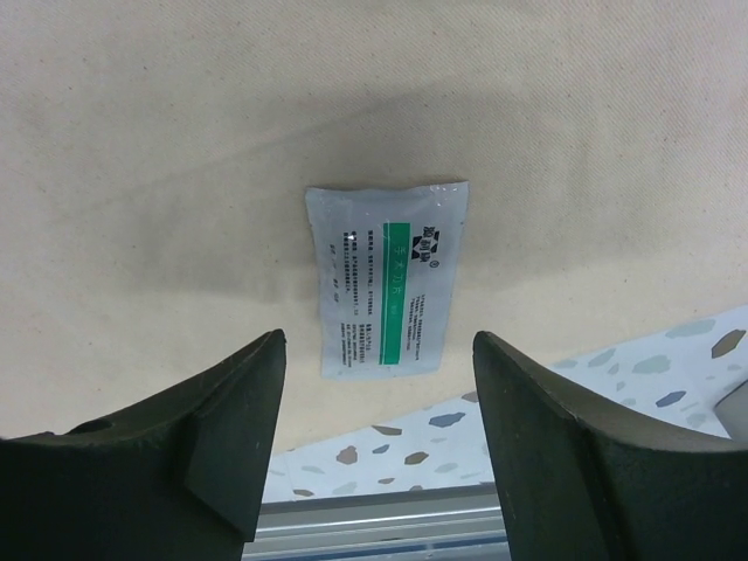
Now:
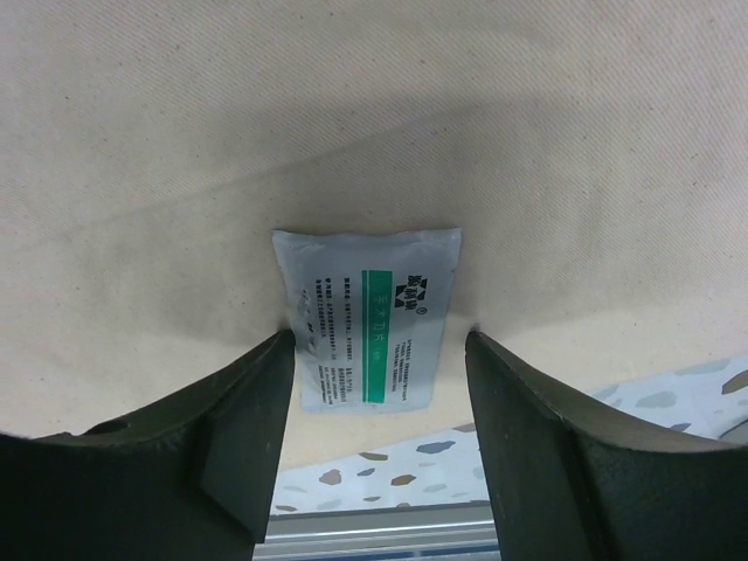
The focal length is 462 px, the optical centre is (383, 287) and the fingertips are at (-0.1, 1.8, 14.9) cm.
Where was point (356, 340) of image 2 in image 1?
[377, 293]
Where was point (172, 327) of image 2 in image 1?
[212, 287]
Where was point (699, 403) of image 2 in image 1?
[691, 369]
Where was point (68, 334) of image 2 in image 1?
[119, 295]
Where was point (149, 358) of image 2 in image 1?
[188, 319]
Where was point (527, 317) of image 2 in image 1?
[528, 272]
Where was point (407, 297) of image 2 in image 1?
[422, 248]
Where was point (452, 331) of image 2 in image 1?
[462, 284]
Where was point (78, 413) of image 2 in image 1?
[119, 380]
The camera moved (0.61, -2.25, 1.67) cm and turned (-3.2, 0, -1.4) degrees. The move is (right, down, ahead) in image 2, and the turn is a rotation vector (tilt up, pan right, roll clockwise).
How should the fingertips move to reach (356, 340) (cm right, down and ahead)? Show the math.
In image 1: (377, 293)
Lens distortion: small
Without the rotation = (377, 293) rotated by (3.2, 0, 1.4) degrees = (377, 267)
Parallax in y = 267 - 340 = -73 px
Pixels from centre = 267 - 287 = -20 px
Depth = (focal length × move down - pixels from centre × move ahead) / parallax = (462 × (-2.25) - (-20) × 1.67) / (-73) = (-1039.5 - (-33.4)) / (-73) = -1006.1 / (-73) = 13.8 cm
Right of the camera = (x - centre x) × depth / focal length = (356 - 383) × 13.8 / 462 = -0.8 cm
Down from the camera = (y - centre y) × depth / focal length = (340 - 287) × 13.8 / 462 = 1.6 cm
Offset = (right, down, depth) - fingertips = (-0.8, 1.6, 13.8) - (-0.1, 1.8, 14.9) = (-0.7, -0.2, -1.1) cm
Would the fingertips close on that exact spot? maybe
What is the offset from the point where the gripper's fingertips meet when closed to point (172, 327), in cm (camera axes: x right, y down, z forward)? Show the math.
In image 1: (212, 287)
Lens distortion: small
Without the rotation = (212, 287) rotated by (3.2, 0, 1.4) degrees = (212, 257)
Parallax in y = 257 - 327 = -70 px
Pixels from centre = 257 - 287 = -30 px
Depth = (focal length × move down - pixels from centre × move ahead) / parallax = (462 × (-2.25) - (-30) × 1.67) / (-70) = (-1039.5 - (-50.1)) / (-70) = -989.4 / (-70) = 14.1 cm
Right of the camera = (x - centre x) × depth / focal length = (172 - 383) × 14.1 / 462 = -6.4 cm
Down from the camera = (y - centre y) × depth / focal length = (327 - 287) × 14.1 / 462 = 1.2 cm
Offset = (right, down, depth) - fingertips = (-6.4, 1.2, 14.1) - (-0.1, 1.8, 14.9) = (-6.3, -0.6, -0.8) cm
Would the fingertips close on that exact spot? no
